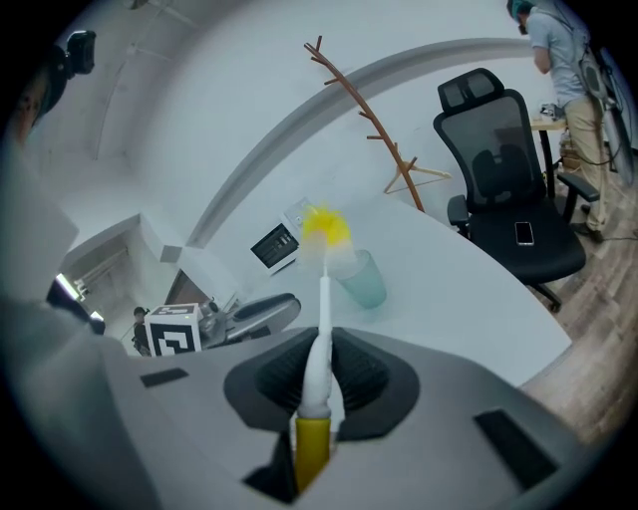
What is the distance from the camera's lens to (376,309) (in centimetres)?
26.8

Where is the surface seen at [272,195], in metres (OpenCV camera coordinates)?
(-0.385, -0.428, 1.072)

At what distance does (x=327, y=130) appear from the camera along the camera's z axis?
83.5cm

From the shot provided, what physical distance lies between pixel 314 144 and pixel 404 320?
1.083 metres

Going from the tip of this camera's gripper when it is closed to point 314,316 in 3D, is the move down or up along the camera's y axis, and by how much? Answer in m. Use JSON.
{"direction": "down", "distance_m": 0.109}

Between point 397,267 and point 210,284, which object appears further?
point 210,284

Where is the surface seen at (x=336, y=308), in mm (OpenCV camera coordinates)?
(30, 132, 339)

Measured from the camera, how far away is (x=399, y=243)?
38.4 cm

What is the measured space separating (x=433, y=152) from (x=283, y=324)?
1.285m

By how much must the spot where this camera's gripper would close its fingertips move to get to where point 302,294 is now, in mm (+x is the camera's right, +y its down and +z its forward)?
(-63, 90, 387)

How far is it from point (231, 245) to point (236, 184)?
0.576 metres

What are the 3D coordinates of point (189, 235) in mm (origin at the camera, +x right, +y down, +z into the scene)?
(-1309, -162, 1189)

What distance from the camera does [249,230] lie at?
48.24 inches

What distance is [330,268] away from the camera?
14.3 centimetres

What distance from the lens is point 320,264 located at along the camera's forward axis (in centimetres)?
14.4

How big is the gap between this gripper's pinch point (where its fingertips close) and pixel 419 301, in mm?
207

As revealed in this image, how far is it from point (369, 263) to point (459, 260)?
175mm

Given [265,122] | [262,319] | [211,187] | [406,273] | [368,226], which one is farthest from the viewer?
[211,187]

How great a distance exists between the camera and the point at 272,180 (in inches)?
40.16

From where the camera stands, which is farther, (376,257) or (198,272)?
(198,272)

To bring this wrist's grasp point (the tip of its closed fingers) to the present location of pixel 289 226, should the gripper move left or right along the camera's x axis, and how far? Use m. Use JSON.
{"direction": "left", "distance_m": 0.162}

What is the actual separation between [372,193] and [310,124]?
638 mm

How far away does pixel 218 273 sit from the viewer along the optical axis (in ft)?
4.778

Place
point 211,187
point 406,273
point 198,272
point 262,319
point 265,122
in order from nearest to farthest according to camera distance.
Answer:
point 262,319 < point 406,273 < point 265,122 < point 211,187 < point 198,272

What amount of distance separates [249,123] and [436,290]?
4.051ft

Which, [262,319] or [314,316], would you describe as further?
[314,316]

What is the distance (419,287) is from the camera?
0.797ft
